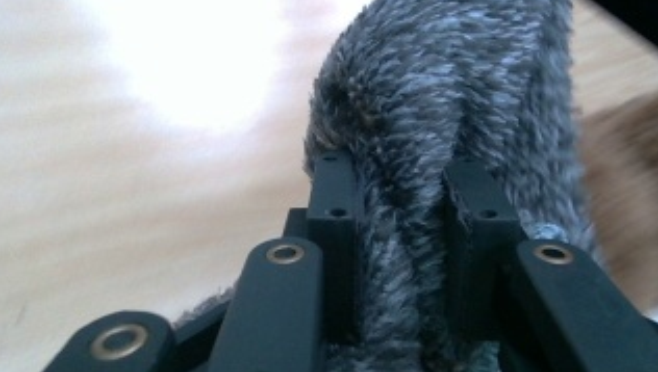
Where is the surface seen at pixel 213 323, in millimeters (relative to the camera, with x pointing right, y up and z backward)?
(-18, -22, -73)

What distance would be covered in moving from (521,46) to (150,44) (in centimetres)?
30.2

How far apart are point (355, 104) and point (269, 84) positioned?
0.238m

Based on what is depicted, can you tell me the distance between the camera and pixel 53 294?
212mm

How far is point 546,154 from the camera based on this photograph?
0.344 feet

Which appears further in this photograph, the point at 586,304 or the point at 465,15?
the point at 465,15

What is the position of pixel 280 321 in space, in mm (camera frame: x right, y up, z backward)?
(-6, -18, -61)

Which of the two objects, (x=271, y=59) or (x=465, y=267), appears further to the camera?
(x=271, y=59)

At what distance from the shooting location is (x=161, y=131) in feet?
0.939

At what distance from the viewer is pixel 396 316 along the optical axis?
0.297ft

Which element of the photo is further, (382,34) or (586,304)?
(382,34)

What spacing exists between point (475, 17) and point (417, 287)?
2.55 inches

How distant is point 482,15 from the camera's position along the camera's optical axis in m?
0.106

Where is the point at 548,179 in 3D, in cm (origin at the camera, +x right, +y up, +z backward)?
(5.3, 0.2, -10.4)

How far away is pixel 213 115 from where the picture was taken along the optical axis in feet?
0.994

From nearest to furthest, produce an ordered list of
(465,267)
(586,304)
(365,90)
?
(586,304), (465,267), (365,90)

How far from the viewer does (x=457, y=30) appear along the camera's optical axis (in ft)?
0.344

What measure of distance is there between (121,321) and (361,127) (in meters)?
0.064

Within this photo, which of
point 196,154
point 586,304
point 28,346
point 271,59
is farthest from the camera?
point 271,59

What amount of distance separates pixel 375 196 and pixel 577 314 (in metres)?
0.050

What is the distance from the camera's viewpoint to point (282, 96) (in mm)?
327

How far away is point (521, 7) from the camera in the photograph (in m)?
0.106
